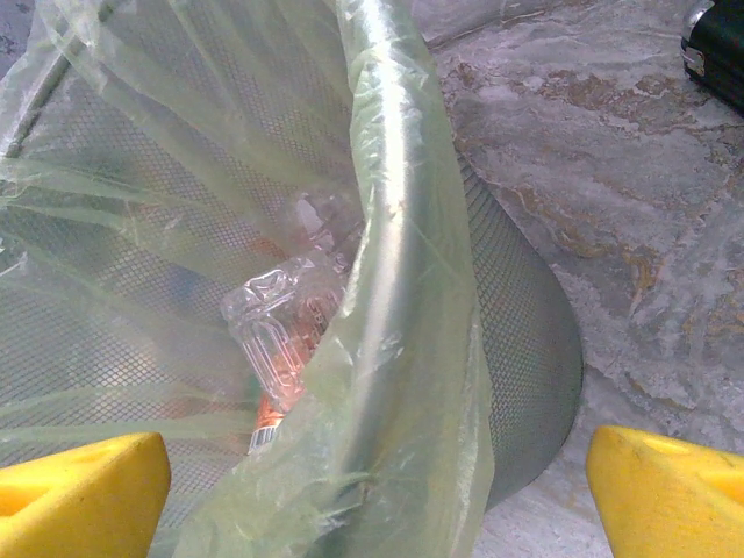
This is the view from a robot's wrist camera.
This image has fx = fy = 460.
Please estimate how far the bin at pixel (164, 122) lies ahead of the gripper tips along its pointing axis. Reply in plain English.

The forward offset of the bin at pixel (164, 122) from the gripper's fingertips along the tool axis is 17.4 centimetres.

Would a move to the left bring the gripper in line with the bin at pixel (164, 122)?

yes

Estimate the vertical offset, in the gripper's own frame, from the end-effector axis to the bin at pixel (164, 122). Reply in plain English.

The gripper's vertical error to the bin at pixel (164, 122), expressed in its own frame, is 4.6 centimetres up.

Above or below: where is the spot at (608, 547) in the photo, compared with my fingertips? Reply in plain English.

In the photo, the spot at (608, 547) is below the fingertips.

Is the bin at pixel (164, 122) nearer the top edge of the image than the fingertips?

Yes.

